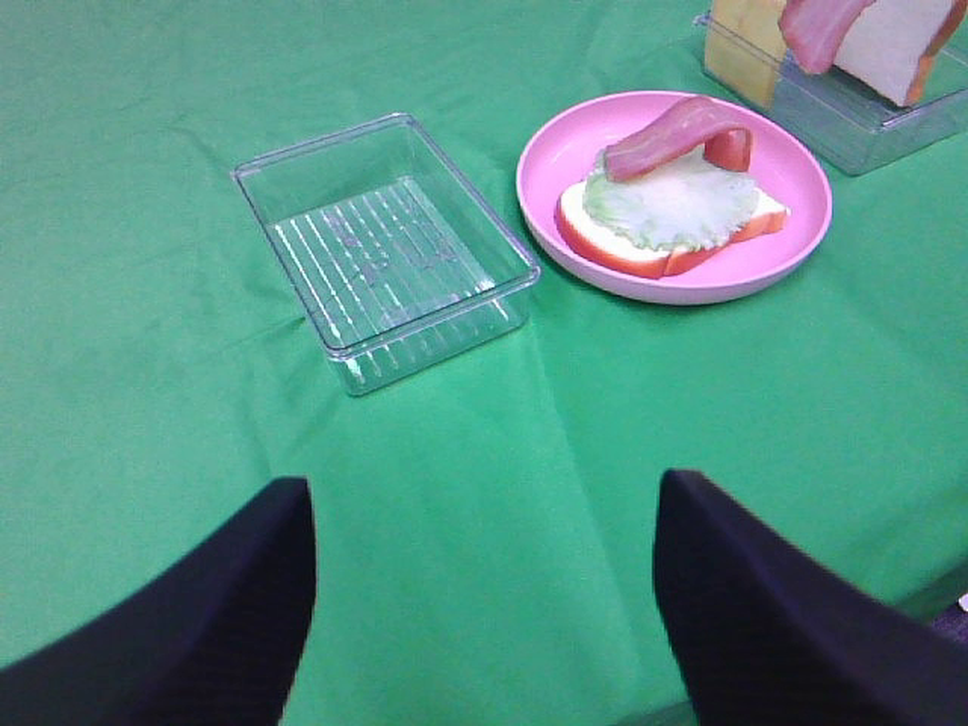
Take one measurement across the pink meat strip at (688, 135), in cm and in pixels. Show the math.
Real span ≈ 8.9 cm
Edge pixels: (615, 142), (750, 130)
Span in the image = sqrt((750 - 615)^2 + (142 - 130)^2) = 136 px
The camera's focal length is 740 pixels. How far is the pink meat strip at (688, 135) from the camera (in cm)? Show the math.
Depth = focal length * real span / span in the image = 740 * 8.9 / 136 = 48.4 cm
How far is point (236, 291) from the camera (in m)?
0.496
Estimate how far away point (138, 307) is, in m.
0.487
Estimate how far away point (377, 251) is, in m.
0.518
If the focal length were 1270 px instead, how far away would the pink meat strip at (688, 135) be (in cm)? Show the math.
Depth = focal length * real span / span in the image = 1270 * 8.9 / 136 = 83.1 cm
